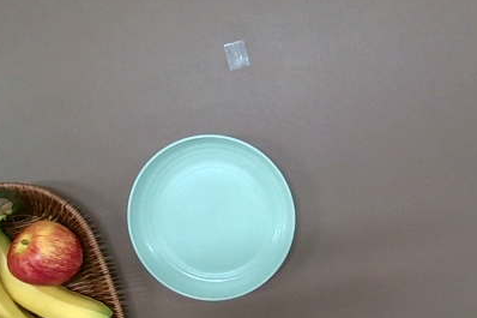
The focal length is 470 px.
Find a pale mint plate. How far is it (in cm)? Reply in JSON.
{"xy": [212, 214], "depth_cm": 56.0}
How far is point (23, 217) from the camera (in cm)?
55.5
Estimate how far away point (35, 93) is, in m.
0.544
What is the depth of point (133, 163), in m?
0.556
